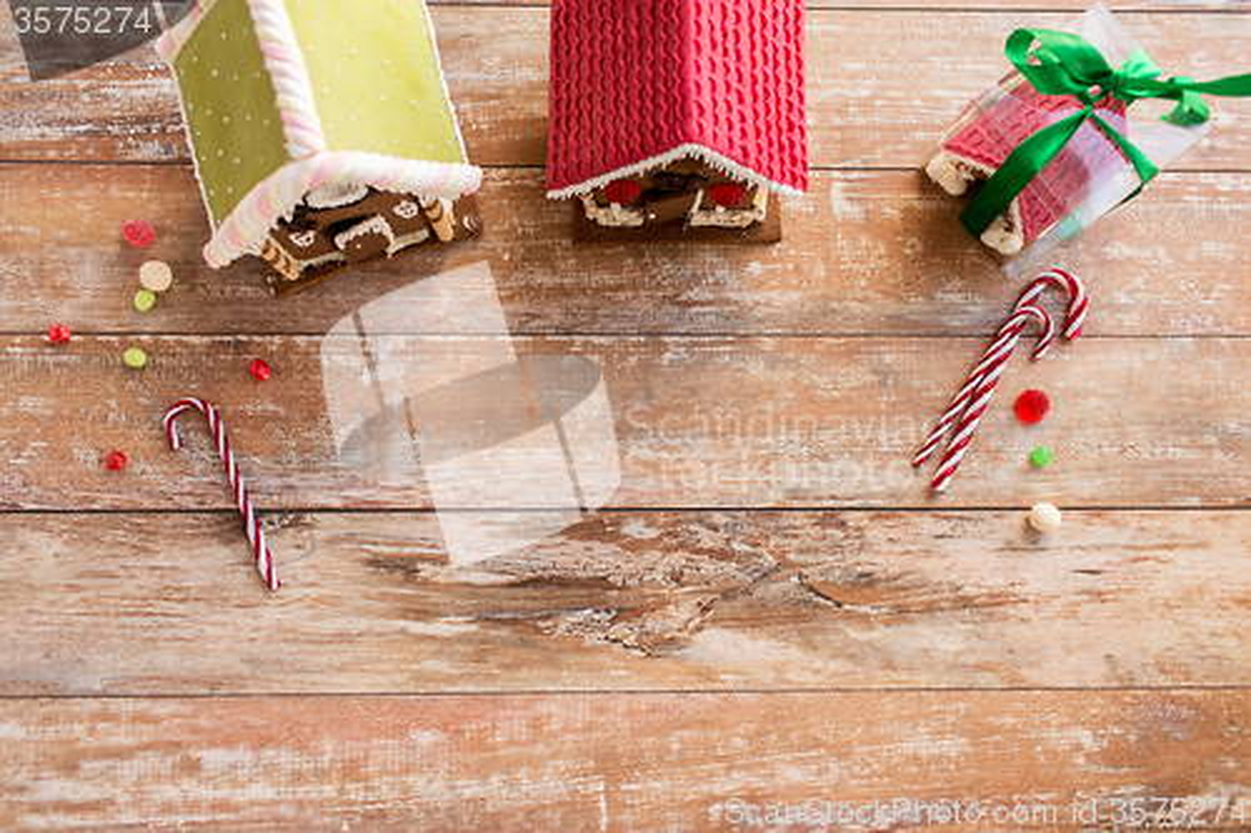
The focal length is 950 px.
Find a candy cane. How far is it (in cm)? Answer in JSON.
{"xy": [999, 343], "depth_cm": 57.7}
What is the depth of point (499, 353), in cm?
58.2
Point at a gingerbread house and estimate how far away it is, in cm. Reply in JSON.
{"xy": [1052, 181], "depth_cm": 54.2}
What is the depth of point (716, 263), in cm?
58.7
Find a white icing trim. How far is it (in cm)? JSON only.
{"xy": [331, 173], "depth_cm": 44.1}
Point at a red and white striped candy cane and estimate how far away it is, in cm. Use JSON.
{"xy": [233, 481], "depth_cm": 55.8}
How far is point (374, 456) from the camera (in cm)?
57.4
